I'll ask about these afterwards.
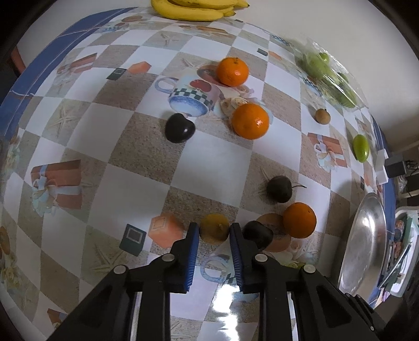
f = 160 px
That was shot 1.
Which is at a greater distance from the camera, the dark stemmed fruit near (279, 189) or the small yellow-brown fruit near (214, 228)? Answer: dark stemmed fruit
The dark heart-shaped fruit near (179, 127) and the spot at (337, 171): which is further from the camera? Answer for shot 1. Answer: spot at (337, 171)
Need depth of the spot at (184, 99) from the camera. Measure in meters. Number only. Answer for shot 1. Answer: 0.16
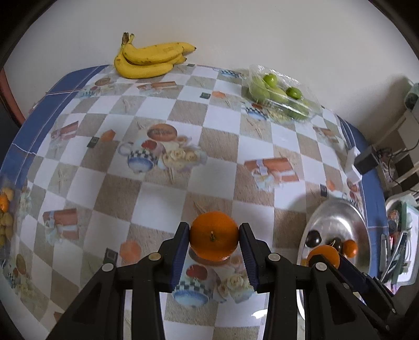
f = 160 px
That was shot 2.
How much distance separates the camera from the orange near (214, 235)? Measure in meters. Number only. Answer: 0.11
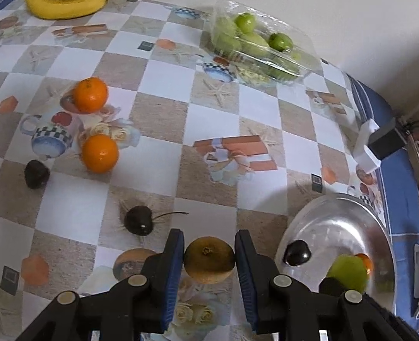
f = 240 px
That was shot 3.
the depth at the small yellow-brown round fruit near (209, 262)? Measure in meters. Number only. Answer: 0.11
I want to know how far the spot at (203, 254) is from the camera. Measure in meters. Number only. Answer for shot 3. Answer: 0.11
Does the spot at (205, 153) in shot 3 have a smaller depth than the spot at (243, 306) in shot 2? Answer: no
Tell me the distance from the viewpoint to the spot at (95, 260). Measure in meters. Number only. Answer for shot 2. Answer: 0.16
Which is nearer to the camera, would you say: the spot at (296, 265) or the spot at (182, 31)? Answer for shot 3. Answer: spot at (296, 265)
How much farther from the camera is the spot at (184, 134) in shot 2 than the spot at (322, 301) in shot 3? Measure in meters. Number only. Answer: 0.19
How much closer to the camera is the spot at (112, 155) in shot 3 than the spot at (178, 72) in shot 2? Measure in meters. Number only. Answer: 0.14
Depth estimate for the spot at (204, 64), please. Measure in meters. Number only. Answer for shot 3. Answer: 0.33
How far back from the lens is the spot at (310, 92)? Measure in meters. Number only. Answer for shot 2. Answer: 0.33
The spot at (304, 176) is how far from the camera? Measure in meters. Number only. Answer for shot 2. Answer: 0.27
